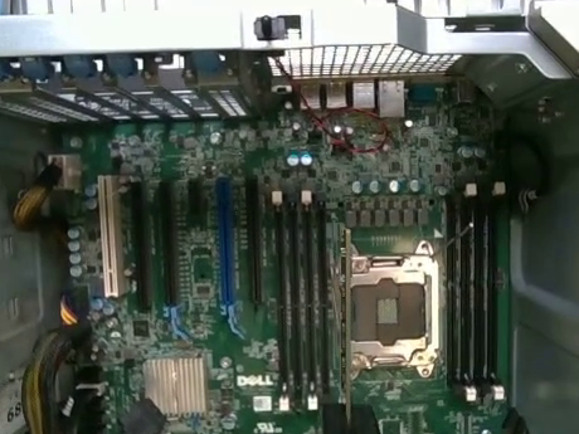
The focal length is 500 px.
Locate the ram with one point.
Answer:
[346,305]

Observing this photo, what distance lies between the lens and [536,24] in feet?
0.705

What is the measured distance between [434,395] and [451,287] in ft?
0.275

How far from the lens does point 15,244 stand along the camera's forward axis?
0.315 meters

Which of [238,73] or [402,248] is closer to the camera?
[238,73]

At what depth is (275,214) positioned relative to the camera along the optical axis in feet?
1.185

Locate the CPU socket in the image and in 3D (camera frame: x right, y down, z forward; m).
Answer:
[389,310], at (0.074, 0.069, 0.362)

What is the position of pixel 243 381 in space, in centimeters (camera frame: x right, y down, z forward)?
(-3.4, 12.4, 36.8)

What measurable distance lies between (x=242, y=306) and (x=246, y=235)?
5.2 cm

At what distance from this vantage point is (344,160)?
36.1 centimetres

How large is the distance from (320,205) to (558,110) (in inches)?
6.37

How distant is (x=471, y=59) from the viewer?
29.0 cm

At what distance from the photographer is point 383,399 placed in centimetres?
36.7

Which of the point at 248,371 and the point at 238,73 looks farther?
the point at 248,371

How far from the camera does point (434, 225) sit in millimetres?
360

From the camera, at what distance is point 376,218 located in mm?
357

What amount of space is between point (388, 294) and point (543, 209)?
12.1 centimetres

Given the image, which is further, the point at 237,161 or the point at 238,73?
the point at 237,161

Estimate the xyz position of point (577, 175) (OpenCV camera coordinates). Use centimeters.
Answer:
(15.9, -2.3, 26.6)
